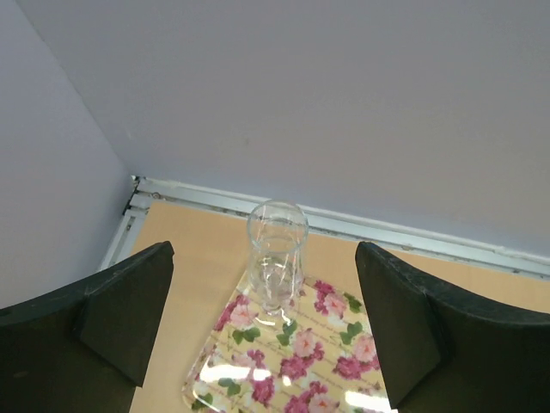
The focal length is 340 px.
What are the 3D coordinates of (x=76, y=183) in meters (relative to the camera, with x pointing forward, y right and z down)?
(0.447, -0.269, -0.037)

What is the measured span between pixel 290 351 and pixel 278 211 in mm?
248

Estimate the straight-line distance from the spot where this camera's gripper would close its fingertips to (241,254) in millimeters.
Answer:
359

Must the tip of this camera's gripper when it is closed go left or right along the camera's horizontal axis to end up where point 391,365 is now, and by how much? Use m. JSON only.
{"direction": "right", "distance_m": 0.043}

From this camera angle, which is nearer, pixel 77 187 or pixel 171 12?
pixel 171 12

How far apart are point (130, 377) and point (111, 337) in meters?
0.02

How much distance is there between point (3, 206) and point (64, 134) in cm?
11.1

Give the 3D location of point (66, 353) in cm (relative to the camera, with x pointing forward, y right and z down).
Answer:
(7.6, -4.8, 3.2)

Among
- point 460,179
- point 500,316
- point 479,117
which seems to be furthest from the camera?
point 460,179

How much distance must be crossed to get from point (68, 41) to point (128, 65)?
0.06m

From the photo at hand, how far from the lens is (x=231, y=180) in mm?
529

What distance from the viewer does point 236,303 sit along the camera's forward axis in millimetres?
464

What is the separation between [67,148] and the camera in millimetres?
418

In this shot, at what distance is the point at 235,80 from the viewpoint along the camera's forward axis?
13.74 inches

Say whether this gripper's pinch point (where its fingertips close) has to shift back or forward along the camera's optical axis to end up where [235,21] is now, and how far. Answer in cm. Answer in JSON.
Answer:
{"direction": "forward", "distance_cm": 14.0}

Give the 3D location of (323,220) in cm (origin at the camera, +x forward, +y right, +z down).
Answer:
(54.2, 7.4, 1.5)

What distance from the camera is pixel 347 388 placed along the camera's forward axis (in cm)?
42.0

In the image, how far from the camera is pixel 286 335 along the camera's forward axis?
0.45 metres

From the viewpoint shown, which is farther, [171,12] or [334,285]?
[334,285]

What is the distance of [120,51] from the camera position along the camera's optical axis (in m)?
0.35

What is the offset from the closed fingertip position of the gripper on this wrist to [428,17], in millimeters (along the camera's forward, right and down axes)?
(104, 121, -164)

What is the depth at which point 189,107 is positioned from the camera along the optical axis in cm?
40.2

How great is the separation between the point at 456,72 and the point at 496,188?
0.19m

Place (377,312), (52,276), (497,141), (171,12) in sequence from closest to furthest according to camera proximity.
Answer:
(377,312)
(171,12)
(497,141)
(52,276)

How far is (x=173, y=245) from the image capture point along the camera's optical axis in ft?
1.66

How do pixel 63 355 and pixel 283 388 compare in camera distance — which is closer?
pixel 63 355

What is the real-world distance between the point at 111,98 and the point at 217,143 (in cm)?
14.1
